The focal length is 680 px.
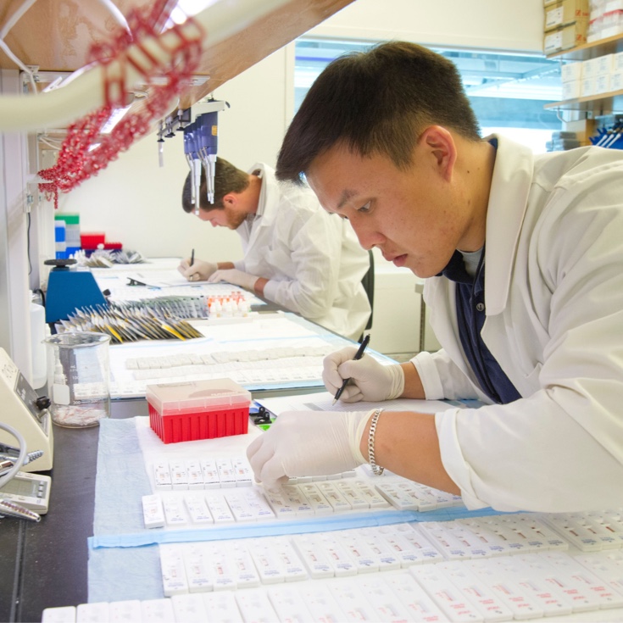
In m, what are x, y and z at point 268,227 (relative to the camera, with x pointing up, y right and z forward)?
(0.42, -0.22, 3.46)

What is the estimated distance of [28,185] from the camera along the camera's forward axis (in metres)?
1.68

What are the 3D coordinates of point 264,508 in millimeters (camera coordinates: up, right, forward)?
(-292, -69, 1015)

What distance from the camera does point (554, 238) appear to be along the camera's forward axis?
3.59ft

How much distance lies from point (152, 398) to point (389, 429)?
0.51 metres

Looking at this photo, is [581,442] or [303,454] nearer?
[581,442]

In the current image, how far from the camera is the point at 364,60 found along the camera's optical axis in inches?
43.9

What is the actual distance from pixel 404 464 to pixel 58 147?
2.25 m

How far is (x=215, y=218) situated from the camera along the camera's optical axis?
3.65 metres

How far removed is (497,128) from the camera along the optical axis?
5430 millimetres

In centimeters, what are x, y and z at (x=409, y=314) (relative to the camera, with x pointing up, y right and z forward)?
(-3, 74, 513)

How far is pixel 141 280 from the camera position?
137 inches

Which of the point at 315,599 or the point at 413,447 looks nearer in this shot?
the point at 315,599

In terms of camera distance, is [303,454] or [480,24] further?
[480,24]

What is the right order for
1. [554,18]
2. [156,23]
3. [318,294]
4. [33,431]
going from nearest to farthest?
[156,23], [33,431], [318,294], [554,18]

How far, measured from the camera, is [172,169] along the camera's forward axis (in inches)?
188

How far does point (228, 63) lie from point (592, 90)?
341 cm

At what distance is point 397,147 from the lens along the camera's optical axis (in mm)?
1092

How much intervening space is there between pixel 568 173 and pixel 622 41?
3.50 meters

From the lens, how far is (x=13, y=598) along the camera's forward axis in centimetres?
78

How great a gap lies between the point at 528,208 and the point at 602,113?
385 cm

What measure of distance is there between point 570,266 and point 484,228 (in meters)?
0.27

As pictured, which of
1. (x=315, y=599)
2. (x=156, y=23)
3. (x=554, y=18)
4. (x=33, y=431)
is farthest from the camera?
(x=554, y=18)
